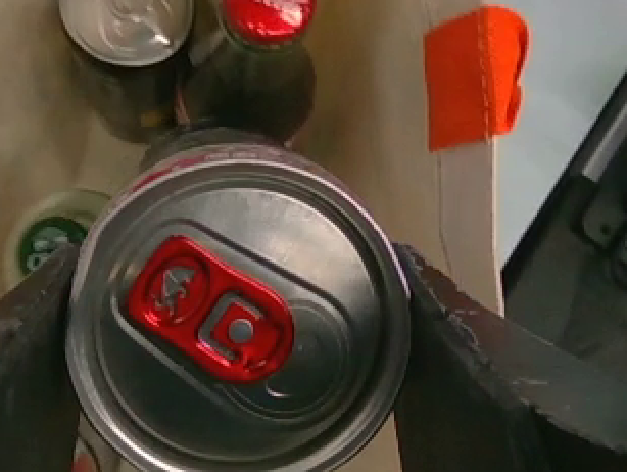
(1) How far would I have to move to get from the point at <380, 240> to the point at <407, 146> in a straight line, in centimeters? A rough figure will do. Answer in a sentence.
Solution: The distance of the point at <380, 240> from the point at <407, 146> is about 15 centimeters.
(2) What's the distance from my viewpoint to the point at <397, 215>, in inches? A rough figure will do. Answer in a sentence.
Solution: Looking through the camera, the point at <397, 215> is about 11 inches away.
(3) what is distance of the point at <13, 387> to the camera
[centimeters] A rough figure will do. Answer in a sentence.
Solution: In this image, the depth of the point at <13, 387> is roughly 9 centimeters.
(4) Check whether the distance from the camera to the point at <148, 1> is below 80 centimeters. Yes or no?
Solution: Yes.
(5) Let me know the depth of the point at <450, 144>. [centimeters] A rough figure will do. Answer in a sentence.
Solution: The distance from the camera to the point at <450, 144> is 24 centimeters.
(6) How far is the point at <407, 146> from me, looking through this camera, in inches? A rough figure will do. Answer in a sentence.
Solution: Relative to the camera, the point at <407, 146> sits at a depth of 11 inches.
